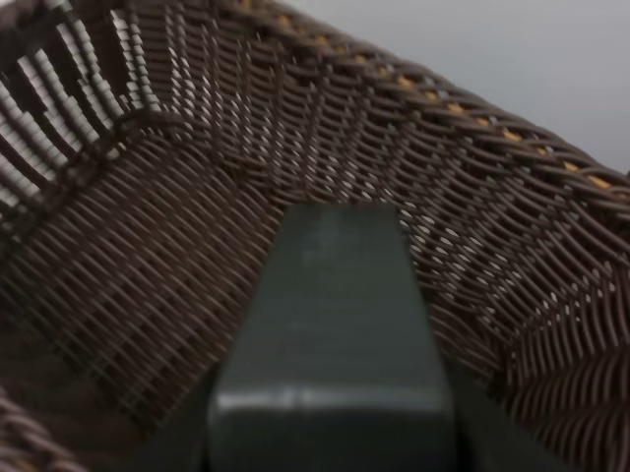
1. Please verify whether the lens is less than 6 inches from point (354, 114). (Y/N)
N
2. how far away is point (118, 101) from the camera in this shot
about 31.1 centimeters
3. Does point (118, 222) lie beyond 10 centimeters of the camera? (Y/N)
Y
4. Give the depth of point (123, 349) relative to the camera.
about 27.0 centimeters
